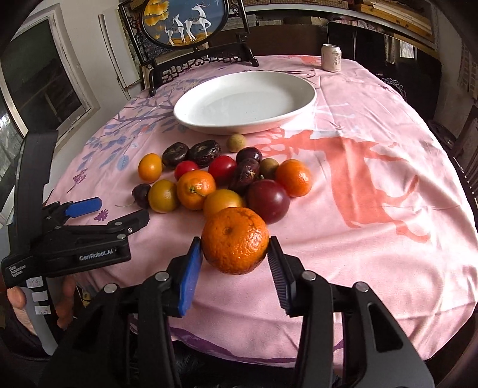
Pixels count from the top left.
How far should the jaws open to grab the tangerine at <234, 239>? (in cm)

Approximately 4.1 cm.

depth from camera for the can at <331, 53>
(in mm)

I'd say 366 mm.

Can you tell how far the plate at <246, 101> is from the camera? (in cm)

About 31.8 cm.

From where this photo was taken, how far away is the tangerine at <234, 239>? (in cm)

It's roughly 10.3 cm from the lens.

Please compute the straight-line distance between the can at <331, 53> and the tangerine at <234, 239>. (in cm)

58.7 cm or so.

